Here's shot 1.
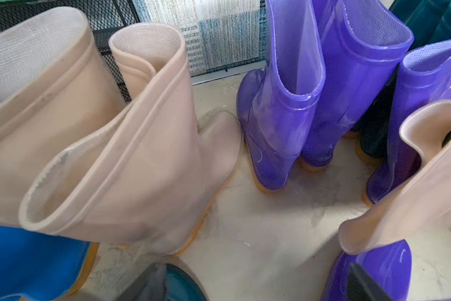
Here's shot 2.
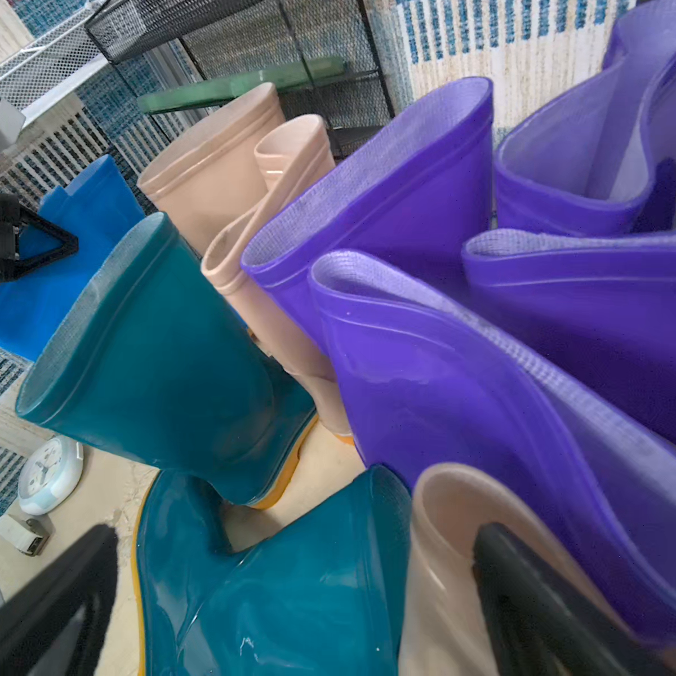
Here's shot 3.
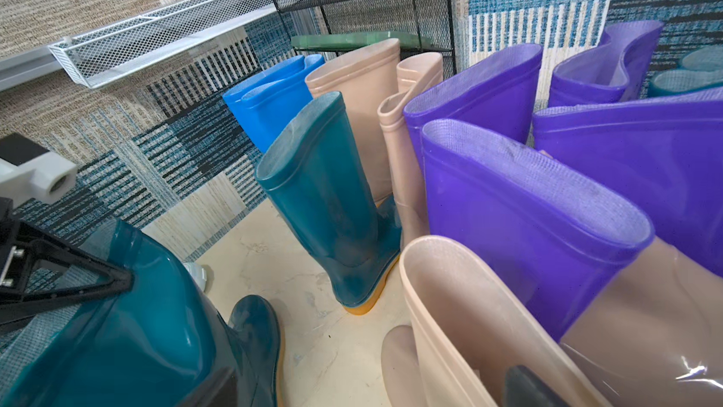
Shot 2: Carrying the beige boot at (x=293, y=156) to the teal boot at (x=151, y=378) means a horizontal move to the left in the frame.
